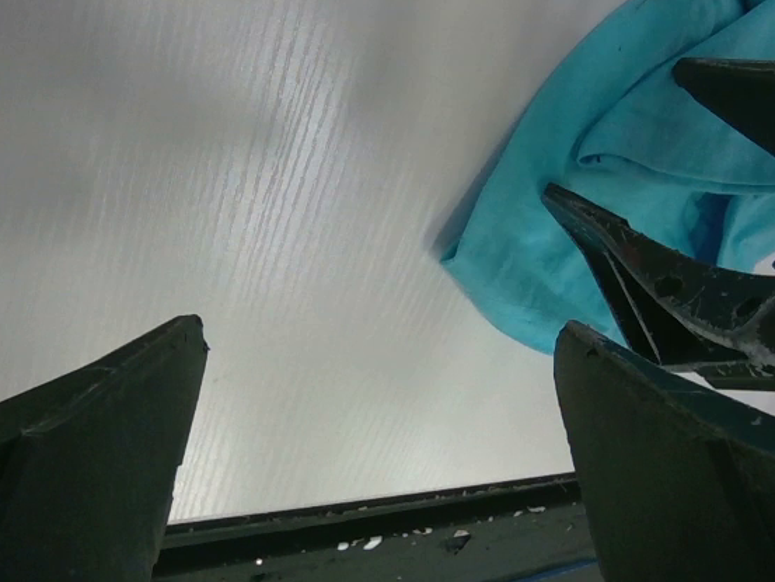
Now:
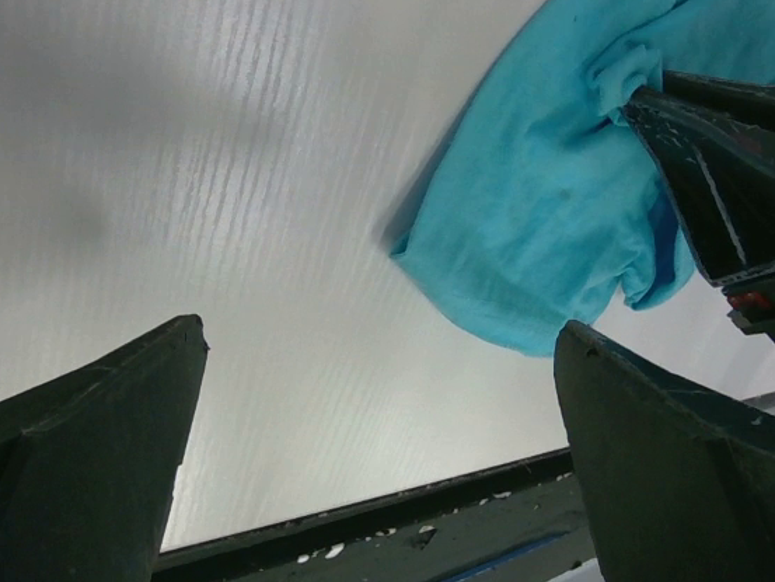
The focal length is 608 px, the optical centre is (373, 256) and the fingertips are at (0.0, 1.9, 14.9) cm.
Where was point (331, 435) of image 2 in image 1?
[377, 425]
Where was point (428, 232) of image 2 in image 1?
[475, 240]
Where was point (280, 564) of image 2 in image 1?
[322, 549]
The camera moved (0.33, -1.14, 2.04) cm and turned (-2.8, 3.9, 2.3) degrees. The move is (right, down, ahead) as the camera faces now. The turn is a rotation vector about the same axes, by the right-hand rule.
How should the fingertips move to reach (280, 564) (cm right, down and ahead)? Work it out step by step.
In image 1: (322, 549)
Lens distortion: small
With the camera's turn undone = (322, 549) rotated by (2.8, -3.9, -2.3) degrees = (293, 518)
Parallax in y = 518 - 564 = -46 px
Pixels from centre = 518 - 256 = 262 px
Depth = (focal length · move down - pixels from centre · move ahead) / parallax = (608 · (-1.14) - 262 · 2.04) / (-46) = (-693.12 - 534.48) / (-46) = -1227.6 / (-46) = 26.7 cm
Right of the camera = (x - centre x) · depth / focal length = (280 - 373) · 26.7 / 608 = -4.1 cm
Down from the camera = (y - centre y) · depth / focal length = (564 - 256) · 26.7 / 608 = 13.5 cm
Offset = (right, down, depth) - fingertips = (-4.1, 13.5, 26.7) - (0.0, 1.9, 14.9) = (-4.1, 11.6, 11.8) cm
Between the fingers? no
